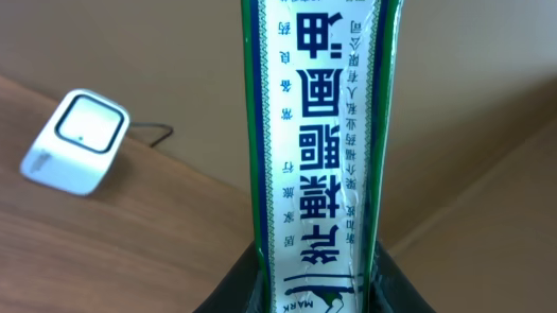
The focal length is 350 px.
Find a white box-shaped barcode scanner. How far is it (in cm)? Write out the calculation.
Pixel: (68, 159)
Edges: (52, 186), (105, 98)
Apparent size = √((105 − 52)² + (186 − 98)²) = 103 px
True size ≈ 14.1 cm
Distance = focal length × true size ÷ apparent size = 350 × 14.1 ÷ 103 = 47.9 cm
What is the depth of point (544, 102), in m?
0.796
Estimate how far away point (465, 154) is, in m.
0.837
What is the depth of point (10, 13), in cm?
49.5
